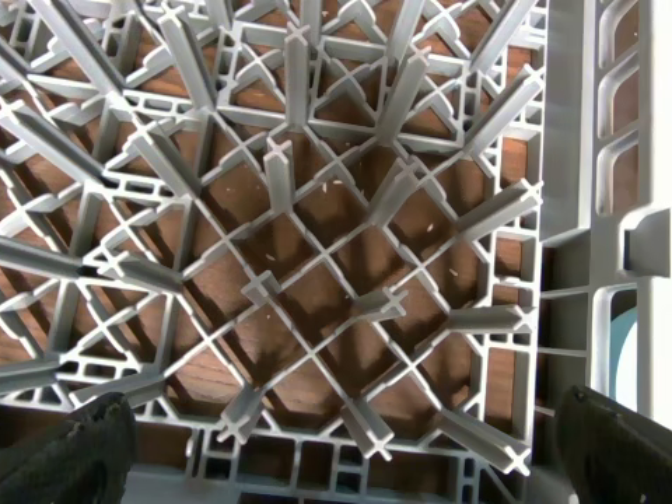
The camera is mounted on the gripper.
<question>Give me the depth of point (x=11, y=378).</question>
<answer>Around 20.0 cm.</answer>
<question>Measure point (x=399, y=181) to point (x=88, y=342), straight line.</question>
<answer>Best guess: 18.1 cm.</answer>
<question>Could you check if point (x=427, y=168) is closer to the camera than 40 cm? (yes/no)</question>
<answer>Yes</answer>
